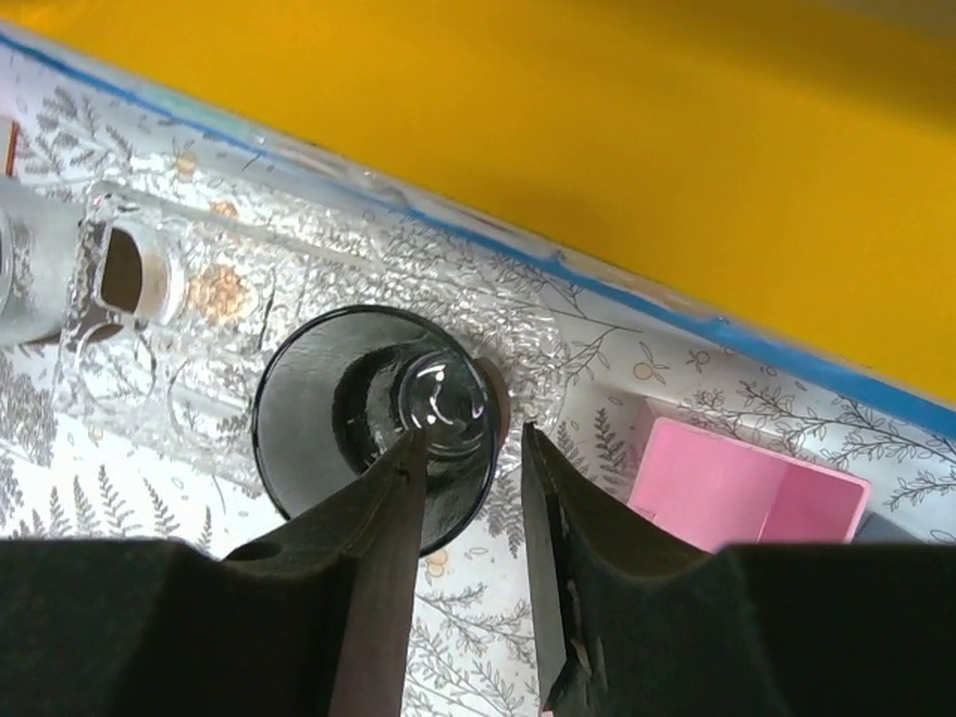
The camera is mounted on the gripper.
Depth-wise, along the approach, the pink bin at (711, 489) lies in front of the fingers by 5 cm.
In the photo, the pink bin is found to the right of the gripper.
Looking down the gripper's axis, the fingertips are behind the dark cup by 7 cm.
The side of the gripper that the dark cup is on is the left.
